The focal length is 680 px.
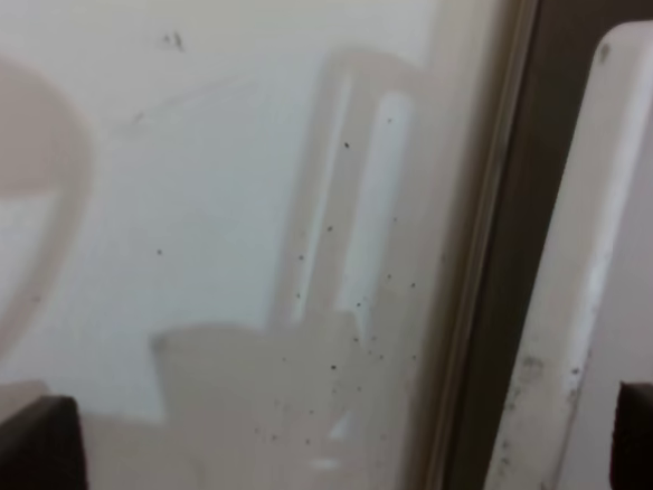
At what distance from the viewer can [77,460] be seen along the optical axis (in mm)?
105

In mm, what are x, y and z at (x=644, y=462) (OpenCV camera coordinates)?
(45, 31, 98)

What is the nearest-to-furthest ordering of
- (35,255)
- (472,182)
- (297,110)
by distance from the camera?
(35,255) → (297,110) → (472,182)

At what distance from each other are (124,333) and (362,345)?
54mm

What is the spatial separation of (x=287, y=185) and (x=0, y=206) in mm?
52

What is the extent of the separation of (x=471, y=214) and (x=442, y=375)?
40mm

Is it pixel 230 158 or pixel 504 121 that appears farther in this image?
pixel 504 121

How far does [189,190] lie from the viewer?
0.125 m

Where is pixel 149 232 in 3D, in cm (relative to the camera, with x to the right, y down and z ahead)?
(-3.2, -0.2, 12.2)

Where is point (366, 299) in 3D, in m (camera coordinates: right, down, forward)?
(0.009, 0.012, 0.152)

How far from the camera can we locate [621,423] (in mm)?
105

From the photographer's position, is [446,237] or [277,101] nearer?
[277,101]

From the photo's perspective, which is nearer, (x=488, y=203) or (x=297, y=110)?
(x=297, y=110)

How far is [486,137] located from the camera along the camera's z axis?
165mm

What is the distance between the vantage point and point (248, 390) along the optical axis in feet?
0.453

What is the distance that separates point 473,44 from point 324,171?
0.162ft

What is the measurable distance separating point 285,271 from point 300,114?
0.032m

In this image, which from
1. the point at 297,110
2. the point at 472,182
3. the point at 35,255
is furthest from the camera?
the point at 472,182

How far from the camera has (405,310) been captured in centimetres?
15.9

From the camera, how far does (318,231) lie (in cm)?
14.2

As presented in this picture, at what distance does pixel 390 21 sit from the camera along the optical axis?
14.5 centimetres

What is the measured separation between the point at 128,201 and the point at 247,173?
2.4 centimetres

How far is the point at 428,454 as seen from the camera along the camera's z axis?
0.170m
